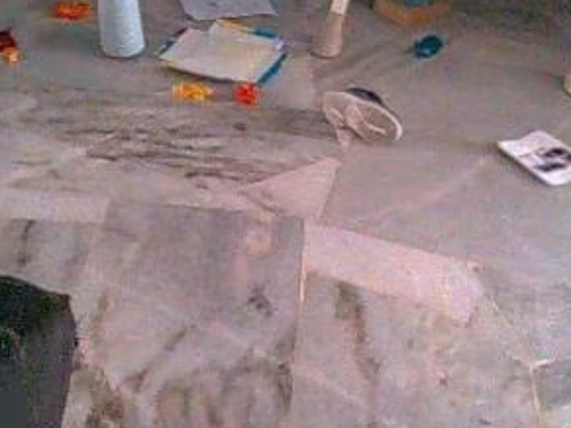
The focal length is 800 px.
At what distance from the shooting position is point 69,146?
1.315 meters

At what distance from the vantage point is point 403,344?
1043 mm

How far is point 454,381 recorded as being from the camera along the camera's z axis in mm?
1004

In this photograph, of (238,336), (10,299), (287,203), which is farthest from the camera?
(287,203)

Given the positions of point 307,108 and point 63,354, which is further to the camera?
point 307,108

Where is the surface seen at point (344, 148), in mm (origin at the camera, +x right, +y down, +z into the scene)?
(100, -109, 1366)

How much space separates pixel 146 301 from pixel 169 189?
23.7 centimetres

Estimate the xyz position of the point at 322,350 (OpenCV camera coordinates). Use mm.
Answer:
(48, 177, 1024)

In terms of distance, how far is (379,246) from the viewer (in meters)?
1.183

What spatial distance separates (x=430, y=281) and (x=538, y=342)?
0.553 ft

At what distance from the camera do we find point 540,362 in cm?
103.9

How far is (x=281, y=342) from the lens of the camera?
1030mm

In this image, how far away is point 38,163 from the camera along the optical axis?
127.3cm

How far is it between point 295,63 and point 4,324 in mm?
1513

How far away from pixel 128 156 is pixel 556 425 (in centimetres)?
76.1

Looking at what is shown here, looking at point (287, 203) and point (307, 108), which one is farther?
point (307, 108)

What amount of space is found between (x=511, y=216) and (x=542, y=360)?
0.286 meters

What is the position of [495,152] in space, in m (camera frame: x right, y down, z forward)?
(0.362, -0.105, 1.390)

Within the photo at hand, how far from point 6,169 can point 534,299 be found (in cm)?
82.1

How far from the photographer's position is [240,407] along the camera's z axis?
94.9 cm

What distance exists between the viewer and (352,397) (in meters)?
0.973

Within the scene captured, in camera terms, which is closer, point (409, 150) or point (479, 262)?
point (479, 262)

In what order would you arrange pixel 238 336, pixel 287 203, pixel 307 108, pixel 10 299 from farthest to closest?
pixel 307 108 > pixel 287 203 > pixel 238 336 > pixel 10 299
